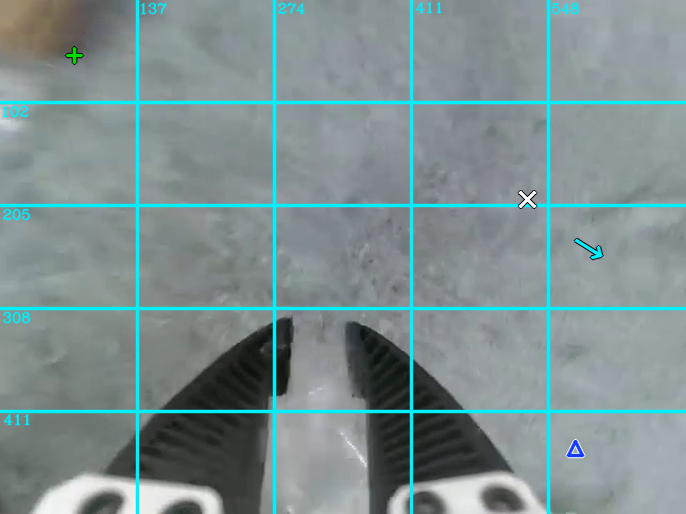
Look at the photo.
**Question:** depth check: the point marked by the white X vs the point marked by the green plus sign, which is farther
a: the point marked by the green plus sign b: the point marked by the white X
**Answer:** b

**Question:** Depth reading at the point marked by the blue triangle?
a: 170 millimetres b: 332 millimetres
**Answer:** b

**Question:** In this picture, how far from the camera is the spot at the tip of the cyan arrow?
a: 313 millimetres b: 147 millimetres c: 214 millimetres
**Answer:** a

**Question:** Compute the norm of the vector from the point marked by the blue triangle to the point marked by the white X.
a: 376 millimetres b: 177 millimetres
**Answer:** b

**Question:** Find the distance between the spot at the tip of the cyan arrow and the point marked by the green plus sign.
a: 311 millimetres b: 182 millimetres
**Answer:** a

